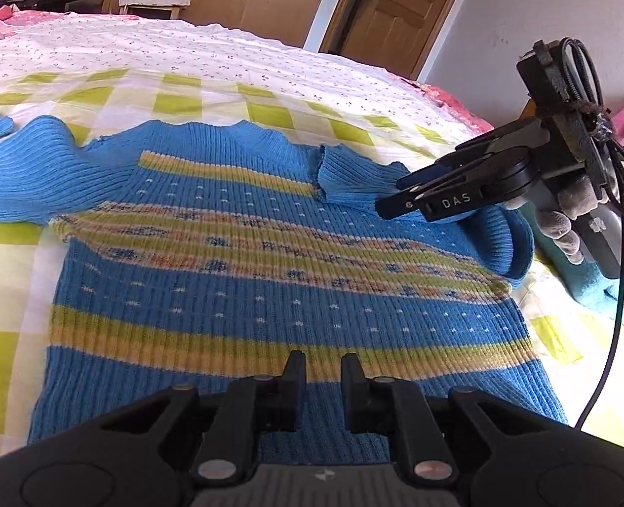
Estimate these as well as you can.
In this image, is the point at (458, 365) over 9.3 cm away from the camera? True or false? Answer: true
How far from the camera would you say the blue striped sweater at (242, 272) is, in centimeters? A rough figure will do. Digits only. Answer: 22
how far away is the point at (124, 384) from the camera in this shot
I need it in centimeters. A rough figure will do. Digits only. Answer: 15
